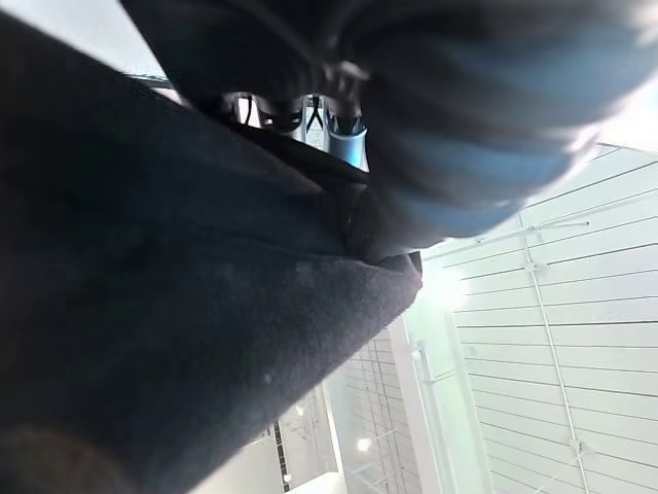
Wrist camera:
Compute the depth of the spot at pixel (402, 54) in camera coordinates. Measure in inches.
Close to 2.5 in.
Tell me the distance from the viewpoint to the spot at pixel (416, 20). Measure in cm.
Maybe 5.9 cm.
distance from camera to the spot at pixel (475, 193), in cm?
Somewhere near 8.4 cm.
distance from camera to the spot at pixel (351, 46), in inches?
Close to 2.7 in.
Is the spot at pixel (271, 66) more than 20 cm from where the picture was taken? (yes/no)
No.
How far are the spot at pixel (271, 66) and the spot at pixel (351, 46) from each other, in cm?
3.1 cm or so.
